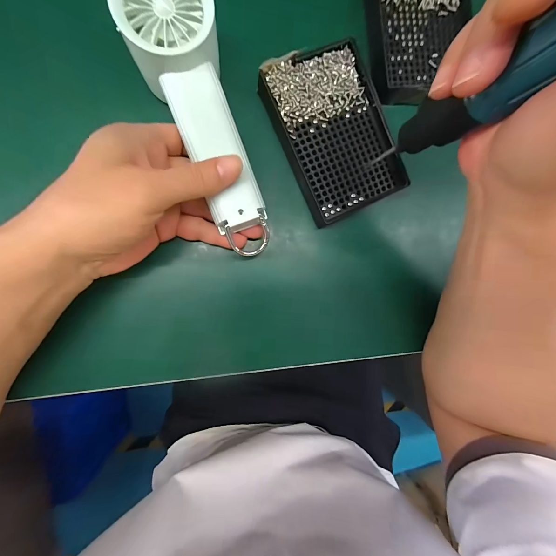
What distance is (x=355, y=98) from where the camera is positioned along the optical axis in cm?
23.1

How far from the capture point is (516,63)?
10.5 cm

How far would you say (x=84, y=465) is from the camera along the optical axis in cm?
75.8

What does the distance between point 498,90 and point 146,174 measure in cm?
17.6

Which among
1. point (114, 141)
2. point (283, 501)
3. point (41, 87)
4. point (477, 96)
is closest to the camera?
point (477, 96)

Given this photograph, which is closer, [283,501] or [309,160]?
[309,160]

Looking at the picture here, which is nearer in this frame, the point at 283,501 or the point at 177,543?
the point at 177,543

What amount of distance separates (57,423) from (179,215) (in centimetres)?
84.5

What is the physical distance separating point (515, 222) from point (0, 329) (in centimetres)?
30.8

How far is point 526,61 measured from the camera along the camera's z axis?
0.103 m

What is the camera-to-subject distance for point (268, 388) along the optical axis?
55.5 centimetres

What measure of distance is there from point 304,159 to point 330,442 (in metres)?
0.322

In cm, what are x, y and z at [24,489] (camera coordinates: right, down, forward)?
(-62.2, 51.9, 64.2)

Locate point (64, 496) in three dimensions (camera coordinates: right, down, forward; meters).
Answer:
(-0.576, 0.590, 0.706)

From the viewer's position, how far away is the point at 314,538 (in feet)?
0.766

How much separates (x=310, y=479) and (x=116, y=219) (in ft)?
1.026

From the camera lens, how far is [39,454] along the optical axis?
67.4cm

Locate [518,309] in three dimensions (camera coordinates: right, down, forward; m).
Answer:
(0.166, 0.022, 0.181)

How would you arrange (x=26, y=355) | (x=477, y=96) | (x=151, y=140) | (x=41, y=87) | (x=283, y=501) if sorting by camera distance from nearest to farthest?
(x=477, y=96) < (x=151, y=140) < (x=26, y=355) < (x=283, y=501) < (x=41, y=87)

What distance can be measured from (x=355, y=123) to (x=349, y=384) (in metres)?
0.453

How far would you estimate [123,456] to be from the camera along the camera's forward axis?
2.754 ft

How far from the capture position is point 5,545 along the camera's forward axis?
0.601m

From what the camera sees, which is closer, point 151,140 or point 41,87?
point 151,140
